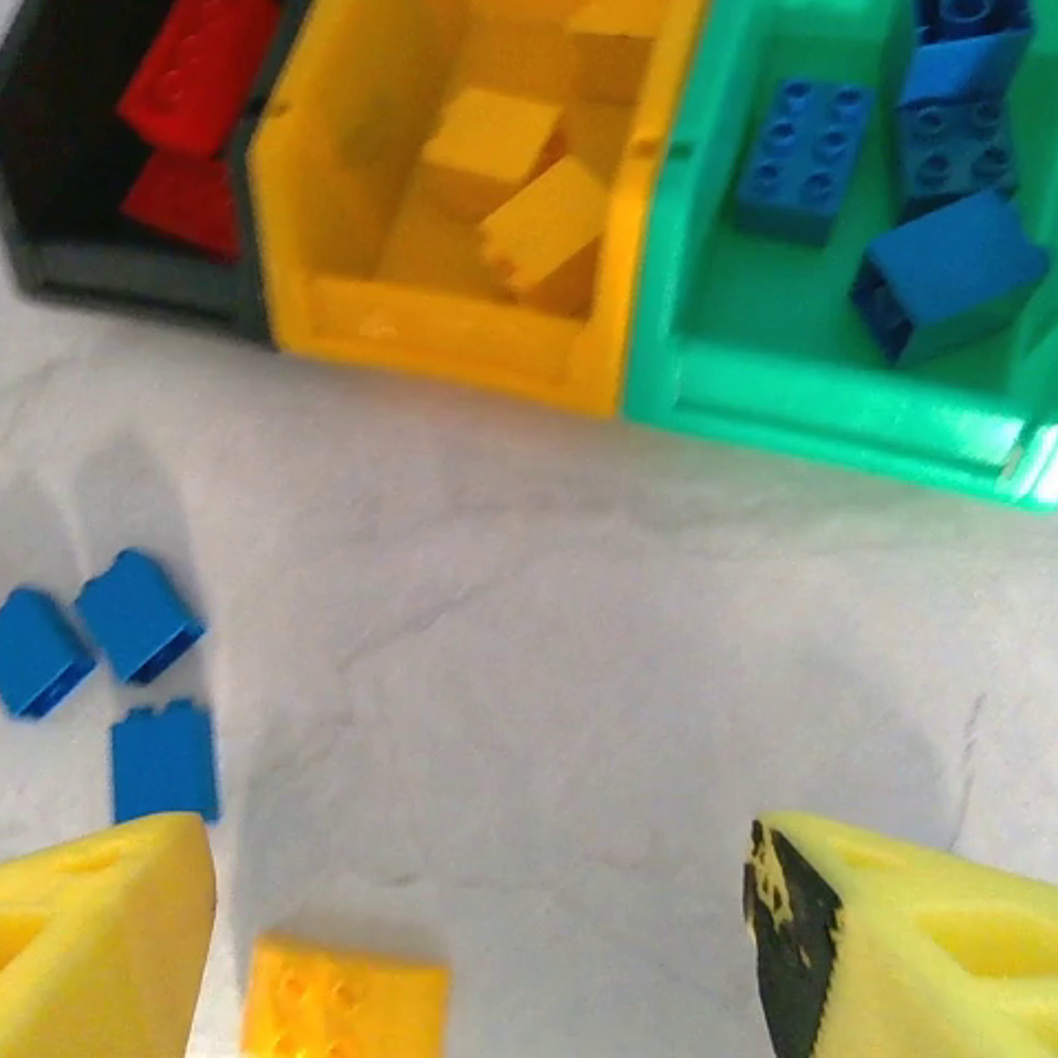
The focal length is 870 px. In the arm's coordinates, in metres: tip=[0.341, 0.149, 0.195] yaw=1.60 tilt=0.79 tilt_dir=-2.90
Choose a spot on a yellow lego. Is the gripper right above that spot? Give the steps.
Yellow lego: pixel (342, 997)
Going straight down, the gripper lands at: (605, 825)
Offset right in the image ≈ -0.076 m
Offset up in the image ≈ -0.047 m
Image right, in the arm's axes = (cos(yaw), sin(yaw)) = (cos(1.60), sin(1.60)) = (-0.029, 1.000)
Image up, in the arm's axes = (-sin(yaw), cos(yaw)) = (-1.000, -0.029)
Move = offset right × image right + offset up × image up = -0.076 × (-0.029, 1.000) + (-0.047) × (-1.000, -0.029) = (0.049, -0.075) m
New position = tip + move = (0.341, 0.149) + (0.049, -0.075) = (0.390, 0.074) m
Length of the move = √(0.049² + (-0.075)²) = 0.090 m
Lined up (within 0.02 m)? 0.090 ≥ 0.02, so no
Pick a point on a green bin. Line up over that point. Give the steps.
Green bin: pixel (805, 419)
Going straight down, the gripper lands at: (605, 825)
Offset right in the image ≈ 0.065 m
Offset up in the image ≈ 0.108 m
Image right, in the arm's axes = (cos(yaw), sin(yaw)) = (cos(1.60), sin(1.60)) = (-0.029, 1.000)
Image up, in the arm's axes = (-sin(yaw), cos(yaw)) = (-1.000, -0.029)
Move = offset right × image right + offset up × image up = 0.065 × (-0.029, 1.000) + 0.108 × (-1.000, -0.029) = (-0.110, 0.062) m
New position = tip + move = (0.341, 0.149) + (-0.110, 0.062) = (0.231, 0.211) m
Length of the move = √((-0.110)² + 0.062²) = 0.126 m
Lined up to begin with (within 0.02 m)? 0.126 ≥ 0.02, so no
